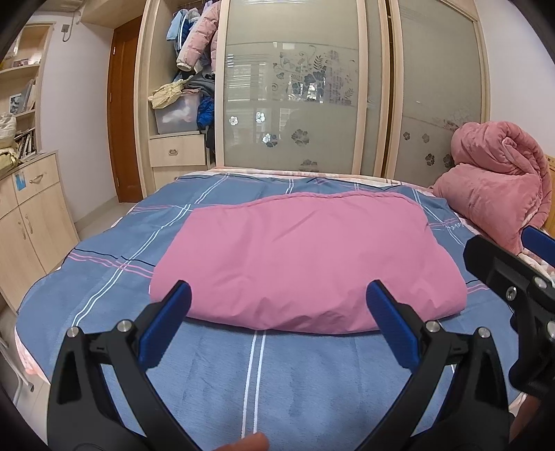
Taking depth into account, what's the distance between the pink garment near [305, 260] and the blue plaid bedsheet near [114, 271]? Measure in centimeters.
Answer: 37.9 centimeters
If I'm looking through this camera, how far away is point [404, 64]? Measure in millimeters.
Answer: 780 millimeters
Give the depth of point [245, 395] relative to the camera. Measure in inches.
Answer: 7.1 inches
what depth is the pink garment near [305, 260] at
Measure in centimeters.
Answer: 29.1 centimeters
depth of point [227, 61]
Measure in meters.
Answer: 0.860 meters
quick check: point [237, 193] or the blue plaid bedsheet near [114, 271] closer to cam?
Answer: the blue plaid bedsheet near [114, 271]
